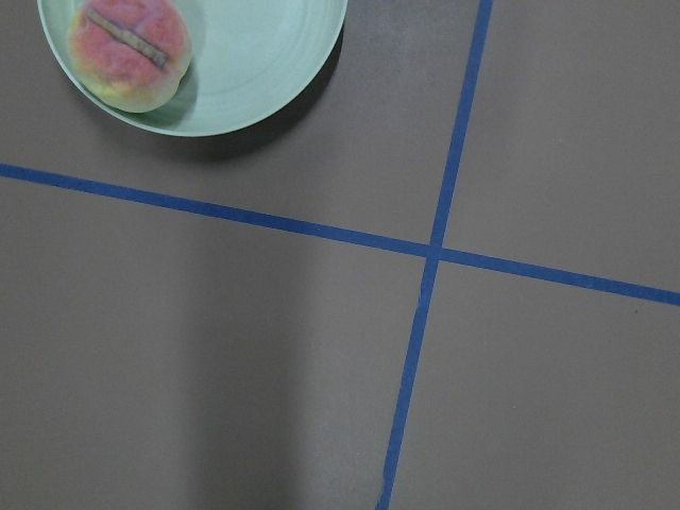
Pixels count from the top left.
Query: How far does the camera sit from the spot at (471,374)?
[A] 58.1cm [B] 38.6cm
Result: [B]
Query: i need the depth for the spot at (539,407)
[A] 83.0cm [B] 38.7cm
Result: [B]
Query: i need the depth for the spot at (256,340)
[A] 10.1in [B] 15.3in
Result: [B]
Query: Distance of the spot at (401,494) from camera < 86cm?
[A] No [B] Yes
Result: [B]
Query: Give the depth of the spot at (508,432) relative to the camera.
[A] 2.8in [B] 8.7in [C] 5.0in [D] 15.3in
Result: [D]
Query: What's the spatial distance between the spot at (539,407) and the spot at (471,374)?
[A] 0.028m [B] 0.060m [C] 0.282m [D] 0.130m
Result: [B]
